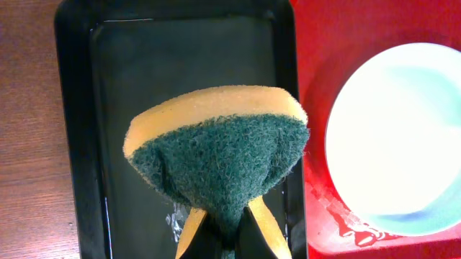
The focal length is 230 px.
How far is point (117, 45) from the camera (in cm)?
21.7
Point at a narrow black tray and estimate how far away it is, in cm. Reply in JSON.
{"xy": [79, 144], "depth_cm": 19.1}
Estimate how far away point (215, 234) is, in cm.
6.8
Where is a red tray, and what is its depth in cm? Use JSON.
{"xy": [317, 43], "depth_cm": 23.2}
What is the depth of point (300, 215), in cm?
20.9
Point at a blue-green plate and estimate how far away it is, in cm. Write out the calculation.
Position in the image: (403, 137)
Endpoints: (393, 47), (393, 234)
Apparent size = 234 − 47 = 187 px
True size ≈ 18.7 cm
Distance from the camera = focal length × true size ÷ apparent size = 230 × 18.7 ÷ 187 = 23.0 cm
